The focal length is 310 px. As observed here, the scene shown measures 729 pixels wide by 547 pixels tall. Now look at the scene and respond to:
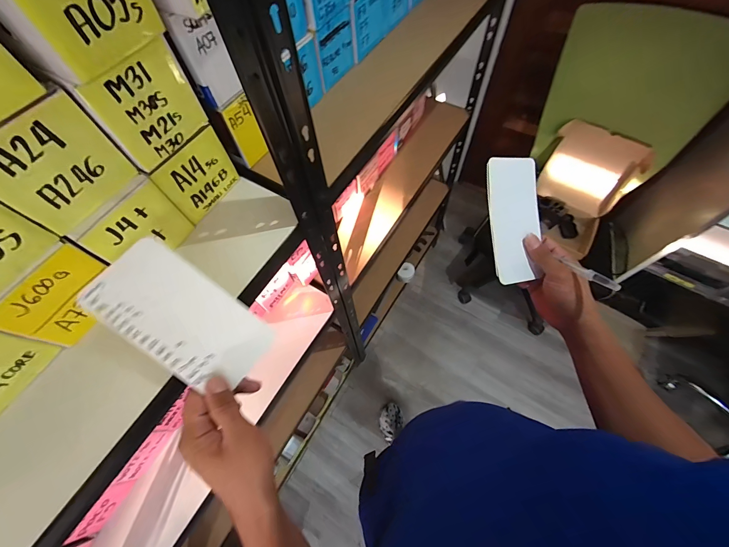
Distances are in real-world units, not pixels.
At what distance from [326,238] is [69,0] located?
1.168 feet

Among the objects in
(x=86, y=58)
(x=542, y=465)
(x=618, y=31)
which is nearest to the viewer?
(x=86, y=58)

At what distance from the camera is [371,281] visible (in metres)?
1.668

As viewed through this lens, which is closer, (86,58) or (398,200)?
(86,58)

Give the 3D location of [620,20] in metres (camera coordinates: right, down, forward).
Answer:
(0.808, -0.800, 0.984)

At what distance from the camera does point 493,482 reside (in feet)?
1.579

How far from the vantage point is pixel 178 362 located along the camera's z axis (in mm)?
300

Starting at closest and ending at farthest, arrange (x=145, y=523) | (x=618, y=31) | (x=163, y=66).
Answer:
(x=163, y=66), (x=145, y=523), (x=618, y=31)

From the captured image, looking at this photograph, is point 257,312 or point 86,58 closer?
point 86,58

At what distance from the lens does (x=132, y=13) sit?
0.844 ft

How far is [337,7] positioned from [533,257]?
1.517 feet

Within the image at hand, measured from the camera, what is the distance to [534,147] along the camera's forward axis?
1184mm

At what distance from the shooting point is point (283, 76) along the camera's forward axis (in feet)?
0.905

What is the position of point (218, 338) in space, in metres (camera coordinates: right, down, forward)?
(-0.148, 0.065, 0.315)

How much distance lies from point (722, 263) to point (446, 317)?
987 mm

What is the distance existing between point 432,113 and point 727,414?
5.822ft

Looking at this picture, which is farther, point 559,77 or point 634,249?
point 634,249

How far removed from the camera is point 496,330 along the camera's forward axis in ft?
5.130

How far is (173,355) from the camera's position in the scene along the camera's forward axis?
0.300 metres

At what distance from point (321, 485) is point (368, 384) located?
44.6 cm

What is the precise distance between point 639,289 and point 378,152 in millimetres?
1351

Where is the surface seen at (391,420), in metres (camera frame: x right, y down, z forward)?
(0.116, 0.637, 1.349)

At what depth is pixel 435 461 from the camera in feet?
1.684
